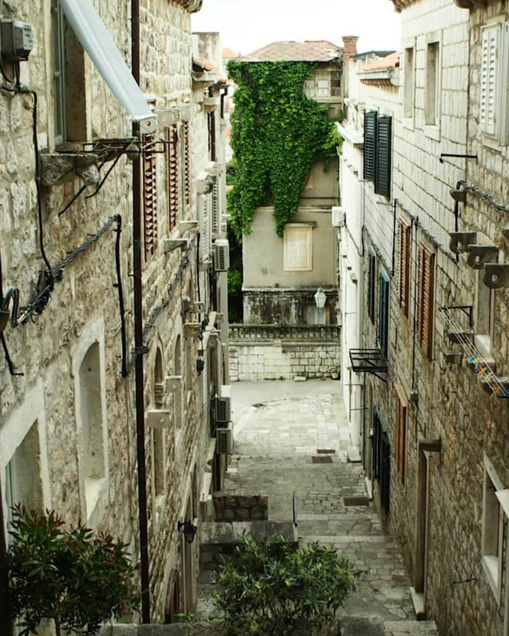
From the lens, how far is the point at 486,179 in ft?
30.8

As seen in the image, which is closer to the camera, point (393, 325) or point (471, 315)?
point (471, 315)

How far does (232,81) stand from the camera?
33.7m

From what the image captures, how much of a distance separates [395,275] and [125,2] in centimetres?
900

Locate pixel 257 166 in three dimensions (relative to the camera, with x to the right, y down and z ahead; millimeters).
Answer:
(105, -5776, 34287)

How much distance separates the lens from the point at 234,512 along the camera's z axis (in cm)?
1875

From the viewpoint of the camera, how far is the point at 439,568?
12.4 m

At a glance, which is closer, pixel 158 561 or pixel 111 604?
pixel 111 604

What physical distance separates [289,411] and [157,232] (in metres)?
19.1

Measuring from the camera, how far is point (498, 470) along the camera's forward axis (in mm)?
9019

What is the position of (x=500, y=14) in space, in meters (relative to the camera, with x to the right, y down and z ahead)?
(2.44, -3.02, 8.76)

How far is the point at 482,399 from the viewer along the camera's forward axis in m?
9.68

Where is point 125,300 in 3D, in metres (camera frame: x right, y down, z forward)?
(-1.24, -0.17, 8.80)

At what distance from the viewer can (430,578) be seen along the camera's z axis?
13.2 metres

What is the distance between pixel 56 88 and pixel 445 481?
7.74 metres

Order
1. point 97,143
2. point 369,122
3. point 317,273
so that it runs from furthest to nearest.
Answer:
1. point 317,273
2. point 369,122
3. point 97,143

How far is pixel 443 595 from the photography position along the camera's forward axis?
12059 mm

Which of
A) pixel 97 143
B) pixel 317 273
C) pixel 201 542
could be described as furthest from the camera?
pixel 317 273

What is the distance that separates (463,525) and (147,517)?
3680mm

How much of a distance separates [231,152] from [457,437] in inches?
1337

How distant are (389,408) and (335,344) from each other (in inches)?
600

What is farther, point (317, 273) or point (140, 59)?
point (317, 273)

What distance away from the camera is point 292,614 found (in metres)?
6.42
